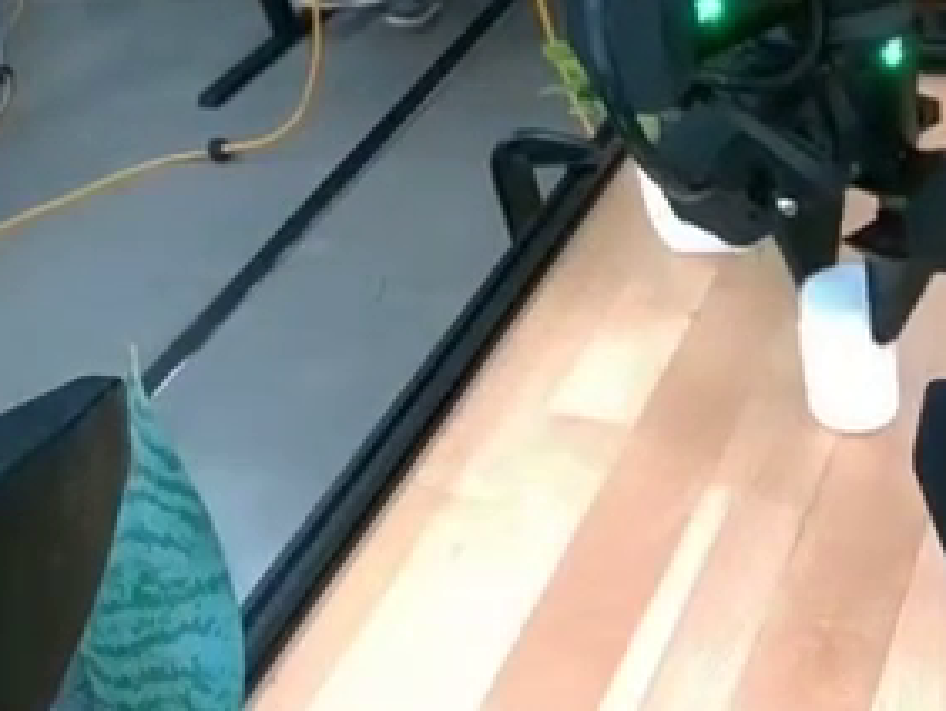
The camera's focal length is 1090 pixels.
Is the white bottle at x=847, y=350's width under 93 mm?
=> yes
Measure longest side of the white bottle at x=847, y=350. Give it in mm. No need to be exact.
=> approx. 81 mm
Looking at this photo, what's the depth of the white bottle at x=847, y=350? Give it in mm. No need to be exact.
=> approx. 497 mm
